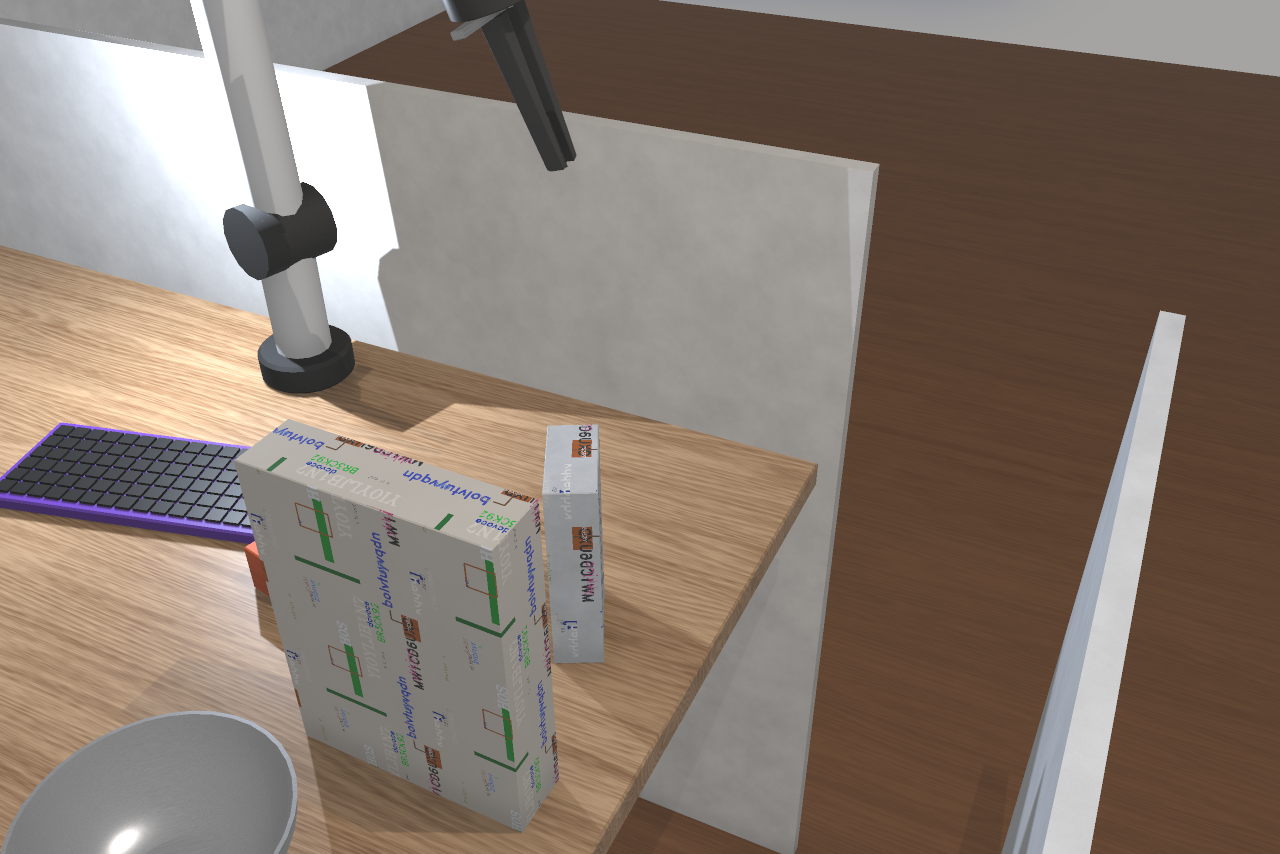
closer to camera: the box located at (409, 615) or the keyboard located at (132, 482)?

the box

How far is the keyboard located at (132, 482) from the box located at (409, 615)? Use cm. Round it.

53 centimeters

Distance of the point at (275, 776) from camera < 100 centimeters?

yes

how much deeper in the frame is the point at (982, 155) than the point at (605, 573)
Use cm. Round it.

271 centimeters

How far off is the point at (505, 490) from whoever took this picture? Use cm. Round it.

71 centimeters

How far are the point at (286, 821) and the point at (367, 654) from each other? Use cm. Round it.

13 centimeters

Say which is more distant from the camera: the point at (367, 654) or the point at (445, 82).

the point at (445, 82)

How far is the point at (286, 821) from where the picture was taken? Use cm. Round it.

78 centimeters

